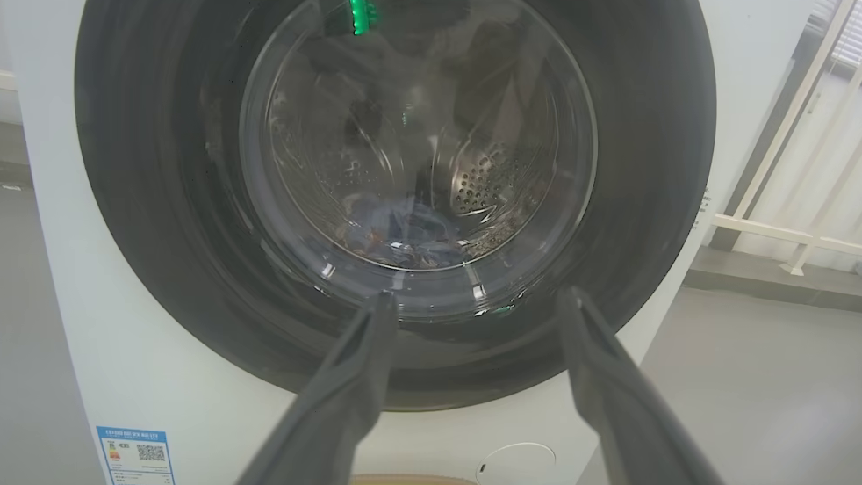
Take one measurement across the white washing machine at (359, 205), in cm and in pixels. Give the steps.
Actual span ≈ 59.1 cm
Endpoints: (39, 205), (721, 205)
Apparent span = 721 − 39 = 682 px
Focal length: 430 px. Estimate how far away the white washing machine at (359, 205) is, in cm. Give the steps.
Distance from the camera = focal length × actual span / apparent span = 430 × 59.1 / 682 = 37.3 cm
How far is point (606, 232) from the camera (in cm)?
40.0
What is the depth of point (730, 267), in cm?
156.3
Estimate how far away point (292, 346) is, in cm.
38.2
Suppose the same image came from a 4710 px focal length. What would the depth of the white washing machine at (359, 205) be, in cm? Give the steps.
Distance from the camera = focal length × actual span / apparent span = 4710 × 59.1 / 682 = 408.2 cm
